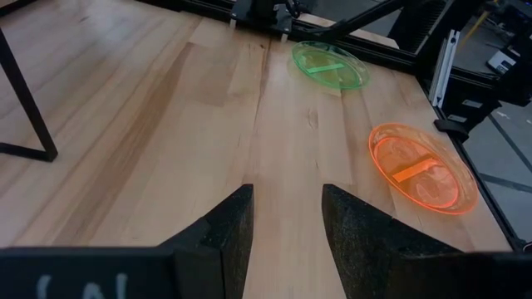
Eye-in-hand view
- how much to nudge the hand left or right for the orange plate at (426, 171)
Use a full sentence.
- Compared with the fingertips, the orange plate sits off to the side by 21.2 centimetres right.
- Still short of the orange plate after the jaws advance 10 centimetres straight ahead?
- yep
